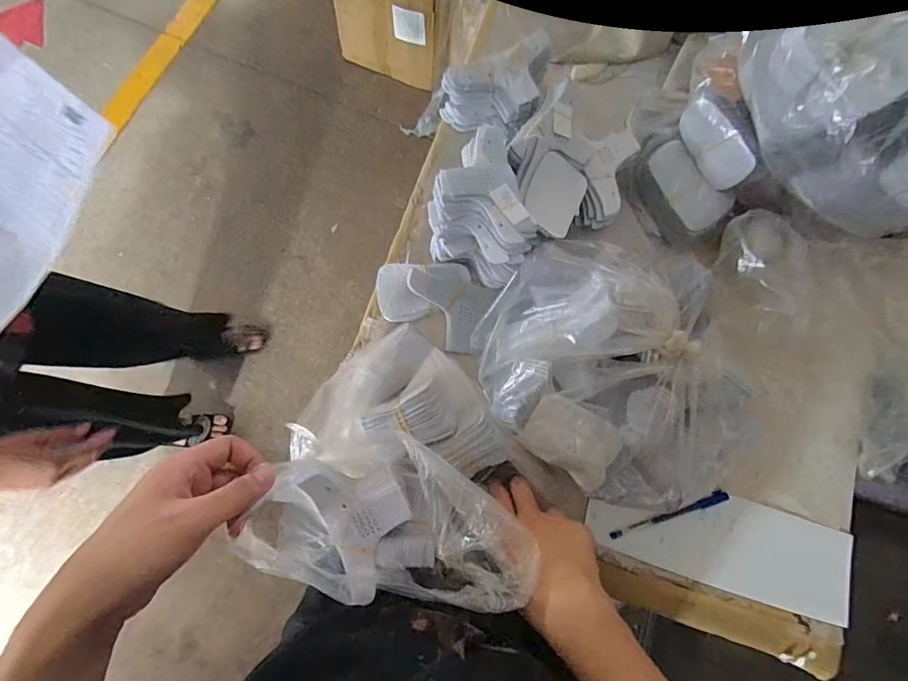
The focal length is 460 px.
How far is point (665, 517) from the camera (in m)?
0.519
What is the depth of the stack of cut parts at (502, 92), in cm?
59.3
